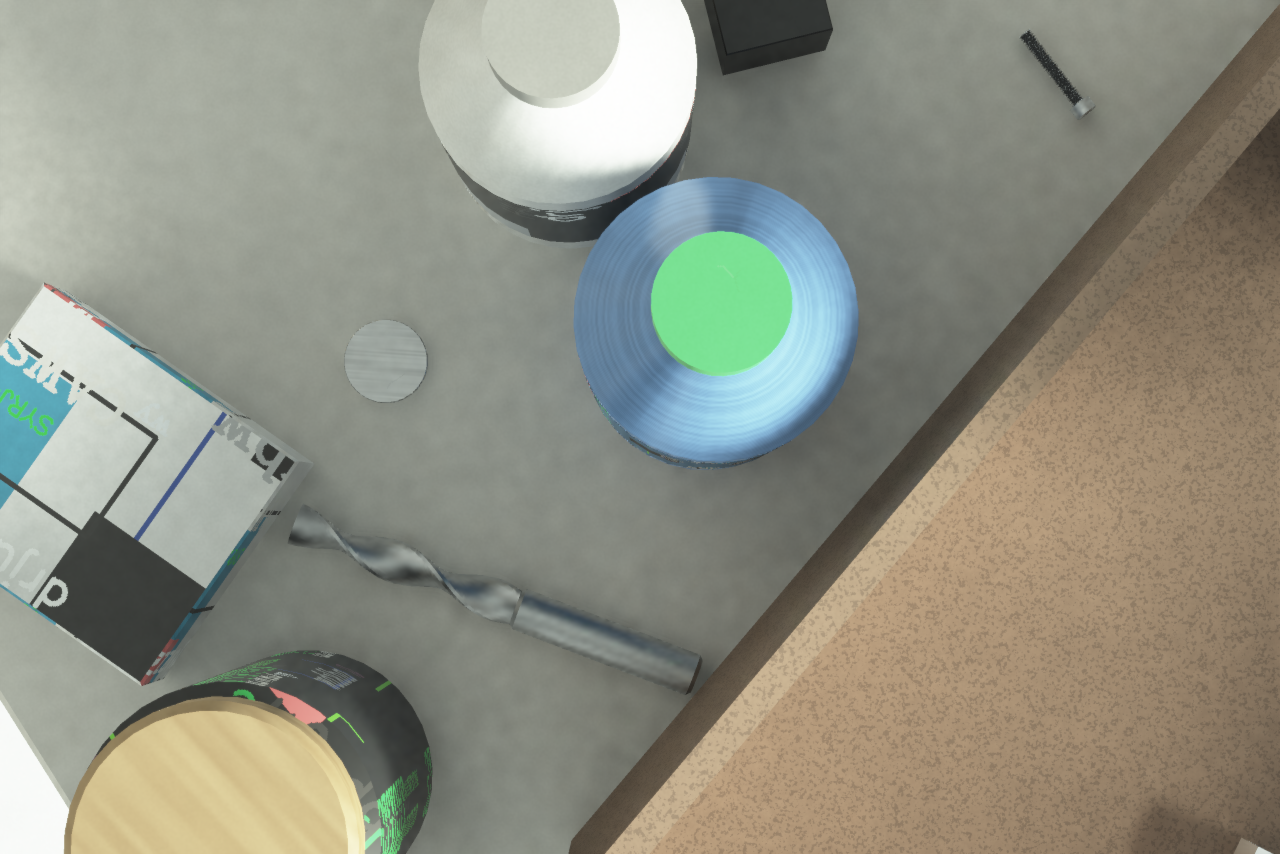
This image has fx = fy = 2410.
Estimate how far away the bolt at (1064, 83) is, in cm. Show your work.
Physical size: about 2.8 cm
Endpoints: (1025, 31), (1087, 113)
Size in the image = sqrt((1087 - 1025)^2 + (113 - 31)^2) = 103 px
Distance from the camera = focal length * physical size / size in the image = 2410 * 2.8 / 103 = 65.5 cm
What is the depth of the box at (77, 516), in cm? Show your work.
Physical size: about 7.2 cm
Endpoints: (20, 599), (180, 370)
Size in the image = sqrt((180 - 20)^2 + (599 - 370)^2) = 279 px
Distance from the camera = focal length * physical size / size in the image = 2410 * 7.2 / 279 = 62.2 cm
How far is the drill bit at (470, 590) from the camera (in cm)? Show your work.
Physical size: about 11.4 cm
Endpoints: (294, 523), (696, 676)
Size in the image = sqrt((696 - 294)^2 + (676 - 523)^2) = 430 px
Distance from the camera = focal length * physical size / size in the image = 2410 * 11.4 / 430 = 63.9 cm
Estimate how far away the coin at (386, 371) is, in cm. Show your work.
Physical size: about 2.2 cm
Endpoints: (386, 319), (386, 402)
Size in the image = 402 - 319 = 83 px
Distance from the camera = focal length * physical size / size in the image = 2410 * 2.2 / 83 = 63.9 cm
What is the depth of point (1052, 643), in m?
0.645
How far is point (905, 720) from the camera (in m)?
0.644
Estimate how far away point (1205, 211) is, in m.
0.649
